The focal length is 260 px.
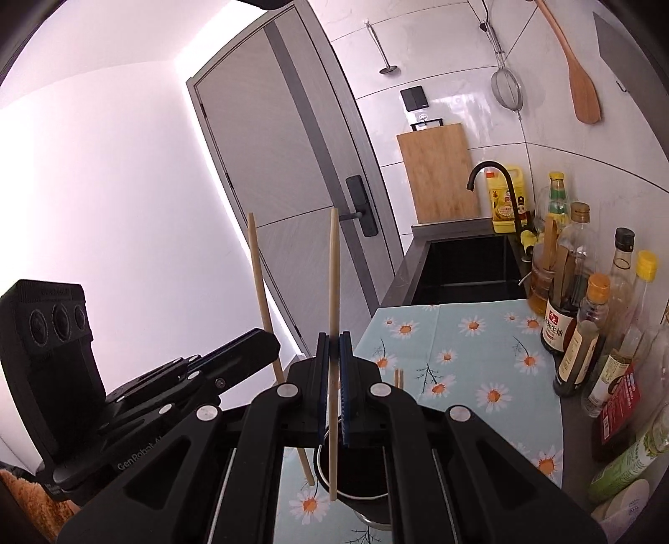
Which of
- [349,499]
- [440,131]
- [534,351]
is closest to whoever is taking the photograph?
[349,499]

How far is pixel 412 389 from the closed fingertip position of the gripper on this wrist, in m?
0.346

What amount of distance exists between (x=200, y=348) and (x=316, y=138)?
1245 mm

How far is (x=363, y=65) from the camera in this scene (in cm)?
73.3

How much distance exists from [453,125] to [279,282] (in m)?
1.298

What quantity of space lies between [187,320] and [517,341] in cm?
142.4

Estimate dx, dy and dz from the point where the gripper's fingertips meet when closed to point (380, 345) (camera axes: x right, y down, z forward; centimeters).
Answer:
(10.4, 11.0, 41.1)

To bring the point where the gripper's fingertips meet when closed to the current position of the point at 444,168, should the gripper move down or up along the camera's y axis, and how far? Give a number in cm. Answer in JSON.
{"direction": "up", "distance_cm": 43.8}

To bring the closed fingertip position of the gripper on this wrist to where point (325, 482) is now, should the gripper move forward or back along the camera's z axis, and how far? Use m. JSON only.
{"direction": "forward", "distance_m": 0.038}

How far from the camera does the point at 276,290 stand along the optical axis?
5.443ft

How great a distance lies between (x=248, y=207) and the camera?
140.4cm

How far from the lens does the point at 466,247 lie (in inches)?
33.85

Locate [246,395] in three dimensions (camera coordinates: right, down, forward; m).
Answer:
(-0.562, 0.768, 1.492)

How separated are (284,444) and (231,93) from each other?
1.518m

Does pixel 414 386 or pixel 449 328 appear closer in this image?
pixel 414 386

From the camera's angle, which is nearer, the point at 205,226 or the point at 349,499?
the point at 349,499

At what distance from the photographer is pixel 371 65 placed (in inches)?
28.35

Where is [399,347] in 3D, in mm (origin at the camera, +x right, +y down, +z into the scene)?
(140, 146, 509)

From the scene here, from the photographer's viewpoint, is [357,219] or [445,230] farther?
[357,219]

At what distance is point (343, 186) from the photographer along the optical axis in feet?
3.562

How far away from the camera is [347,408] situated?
73 mm

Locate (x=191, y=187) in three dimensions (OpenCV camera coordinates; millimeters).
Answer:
(-810, -519, 1260)

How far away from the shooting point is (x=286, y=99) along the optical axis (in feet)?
3.160

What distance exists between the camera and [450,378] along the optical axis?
0.391m

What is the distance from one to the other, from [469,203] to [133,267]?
1.518 meters

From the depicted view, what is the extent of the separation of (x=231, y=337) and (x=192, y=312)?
0.304 meters

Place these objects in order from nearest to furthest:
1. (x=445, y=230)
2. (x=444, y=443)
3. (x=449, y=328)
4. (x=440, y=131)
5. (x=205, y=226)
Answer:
1. (x=444, y=443)
2. (x=449, y=328)
3. (x=440, y=131)
4. (x=445, y=230)
5. (x=205, y=226)
